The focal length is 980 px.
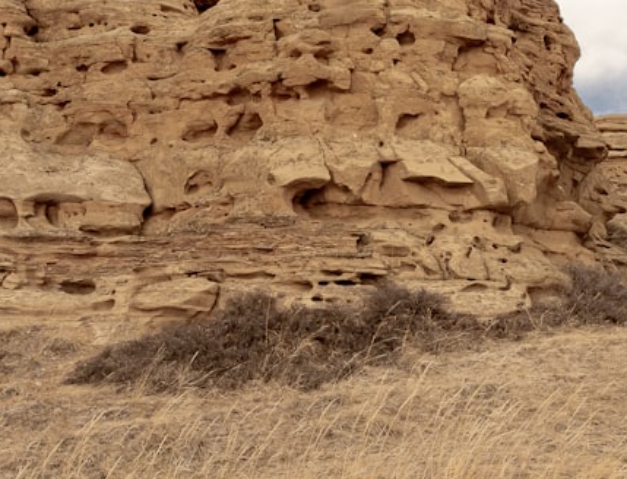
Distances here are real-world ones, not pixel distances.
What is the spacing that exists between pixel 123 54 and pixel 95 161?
209 cm

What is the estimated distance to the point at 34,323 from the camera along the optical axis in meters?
16.0

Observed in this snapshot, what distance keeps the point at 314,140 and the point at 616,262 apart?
9.70m

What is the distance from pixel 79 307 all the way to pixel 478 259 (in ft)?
21.3

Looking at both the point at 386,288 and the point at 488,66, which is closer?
the point at 386,288

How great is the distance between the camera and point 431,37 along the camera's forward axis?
1682 cm

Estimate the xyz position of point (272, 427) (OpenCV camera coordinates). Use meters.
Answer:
(-0.40, 1.91, 10.13)

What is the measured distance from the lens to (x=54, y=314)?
1608 centimetres

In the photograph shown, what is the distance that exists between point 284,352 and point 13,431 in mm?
3825

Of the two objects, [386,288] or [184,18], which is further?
[184,18]

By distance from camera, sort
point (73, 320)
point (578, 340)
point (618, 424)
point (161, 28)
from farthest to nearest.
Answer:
point (161, 28) > point (73, 320) > point (578, 340) > point (618, 424)

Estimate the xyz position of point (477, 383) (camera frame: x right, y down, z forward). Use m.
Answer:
(1.81, 1.58, 10.73)

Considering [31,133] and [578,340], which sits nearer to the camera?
[578,340]

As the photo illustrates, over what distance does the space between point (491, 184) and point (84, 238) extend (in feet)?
22.8

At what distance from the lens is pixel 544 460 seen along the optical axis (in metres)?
7.70

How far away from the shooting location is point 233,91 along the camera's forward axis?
1742cm

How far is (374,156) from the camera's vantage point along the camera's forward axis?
1613 centimetres

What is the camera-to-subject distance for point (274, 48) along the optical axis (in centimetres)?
1713

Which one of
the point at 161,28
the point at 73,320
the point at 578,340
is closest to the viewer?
the point at 578,340

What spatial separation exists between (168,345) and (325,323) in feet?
7.23

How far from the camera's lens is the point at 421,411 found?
10085 mm

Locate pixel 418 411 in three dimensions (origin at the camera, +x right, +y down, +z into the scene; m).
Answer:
(1.09, 1.77, 10.10)

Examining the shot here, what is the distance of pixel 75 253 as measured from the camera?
660 inches
